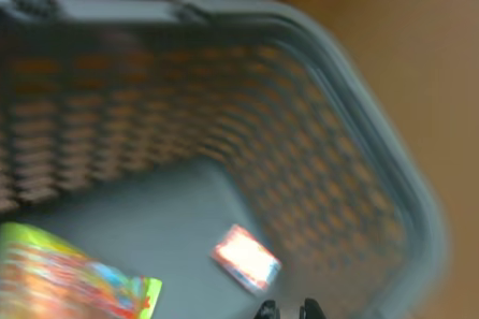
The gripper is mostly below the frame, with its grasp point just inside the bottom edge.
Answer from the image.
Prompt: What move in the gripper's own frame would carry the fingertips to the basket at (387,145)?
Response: right: 9.1 cm / down: 3.4 cm / forward: 25.2 cm

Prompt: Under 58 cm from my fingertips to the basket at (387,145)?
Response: yes

